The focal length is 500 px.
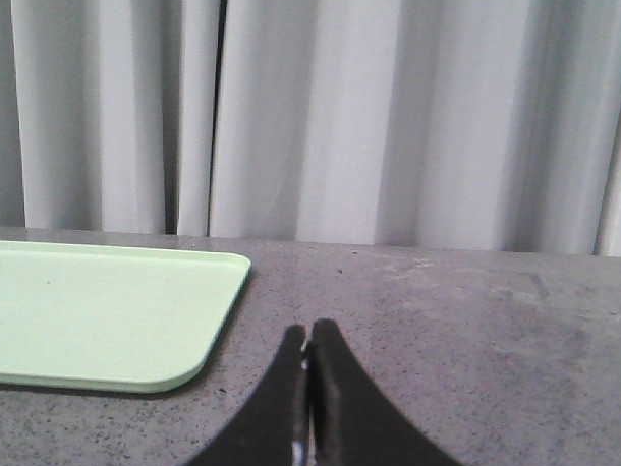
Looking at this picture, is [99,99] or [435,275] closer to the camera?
[435,275]

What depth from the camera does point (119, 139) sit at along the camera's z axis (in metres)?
0.660

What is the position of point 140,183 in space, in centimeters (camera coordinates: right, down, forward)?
(-22.8, -6.7, 67.5)

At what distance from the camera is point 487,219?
0.672 m

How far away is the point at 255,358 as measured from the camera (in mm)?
383

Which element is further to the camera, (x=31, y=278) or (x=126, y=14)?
(x=126, y=14)

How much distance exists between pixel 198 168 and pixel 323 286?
258 mm

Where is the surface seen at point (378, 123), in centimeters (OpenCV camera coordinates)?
(8.6, -13.9, 63.7)

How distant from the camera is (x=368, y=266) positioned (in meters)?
0.601

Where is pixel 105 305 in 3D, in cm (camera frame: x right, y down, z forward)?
(-18.7, 6.6, 45.9)

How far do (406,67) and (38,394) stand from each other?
0.518 metres

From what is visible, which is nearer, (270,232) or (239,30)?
(239,30)

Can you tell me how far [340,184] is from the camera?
26.35 inches

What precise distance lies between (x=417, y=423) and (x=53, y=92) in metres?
0.611

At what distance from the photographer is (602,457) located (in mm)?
294

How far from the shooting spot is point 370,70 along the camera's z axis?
620 millimetres

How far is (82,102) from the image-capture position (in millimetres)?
677

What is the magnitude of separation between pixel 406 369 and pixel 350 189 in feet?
1.093

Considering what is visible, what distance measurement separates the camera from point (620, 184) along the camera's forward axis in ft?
2.149

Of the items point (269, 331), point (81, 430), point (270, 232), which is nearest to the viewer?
point (81, 430)

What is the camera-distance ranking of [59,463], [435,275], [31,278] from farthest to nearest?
[435,275] → [31,278] → [59,463]

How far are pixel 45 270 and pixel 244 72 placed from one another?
32.5 cm

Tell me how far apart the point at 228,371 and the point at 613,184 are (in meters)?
0.569
